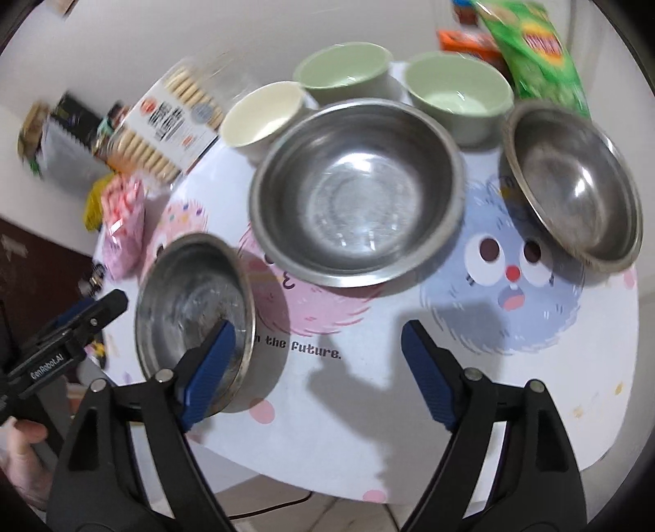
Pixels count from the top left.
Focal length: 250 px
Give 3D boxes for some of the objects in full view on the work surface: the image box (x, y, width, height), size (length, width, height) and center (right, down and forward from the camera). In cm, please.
1. stainless steel bowl: [250, 99, 215, 188]; [17.6, 17.3, 5.2]; [2.5, -6.6, 20.9] cm

